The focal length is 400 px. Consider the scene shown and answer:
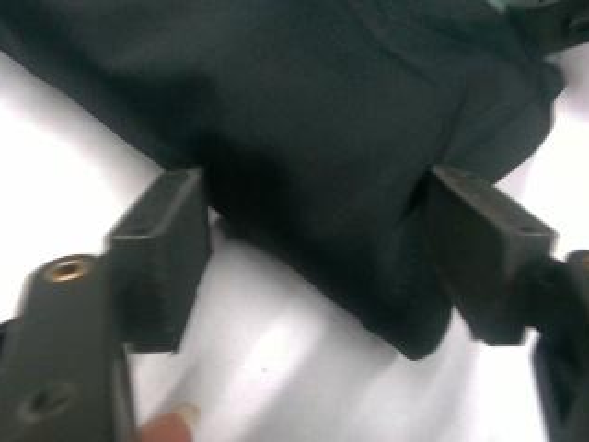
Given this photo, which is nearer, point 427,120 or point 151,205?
point 151,205

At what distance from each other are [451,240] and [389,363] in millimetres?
35

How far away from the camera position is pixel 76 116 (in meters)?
0.112

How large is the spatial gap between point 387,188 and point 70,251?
0.079 meters

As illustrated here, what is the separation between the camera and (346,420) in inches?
3.69

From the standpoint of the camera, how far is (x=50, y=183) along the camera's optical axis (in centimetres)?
10.3

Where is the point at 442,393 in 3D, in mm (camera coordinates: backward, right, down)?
(-101, 38, 44)

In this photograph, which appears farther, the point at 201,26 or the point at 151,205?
the point at 201,26

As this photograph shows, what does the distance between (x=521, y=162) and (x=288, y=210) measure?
90mm

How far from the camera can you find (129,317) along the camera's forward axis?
0.215ft

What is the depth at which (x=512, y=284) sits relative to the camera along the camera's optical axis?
0.066 meters

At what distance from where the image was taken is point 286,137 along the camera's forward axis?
0.311 ft

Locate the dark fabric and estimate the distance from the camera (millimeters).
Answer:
(321, 111), 101 millimeters

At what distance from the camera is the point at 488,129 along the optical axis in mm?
126

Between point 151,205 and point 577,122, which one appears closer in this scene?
point 151,205

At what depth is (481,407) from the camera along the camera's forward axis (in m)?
0.101

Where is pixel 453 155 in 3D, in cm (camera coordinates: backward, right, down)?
(-11.6, 4.6, -1.9)

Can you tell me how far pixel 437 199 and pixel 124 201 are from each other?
7.8 centimetres
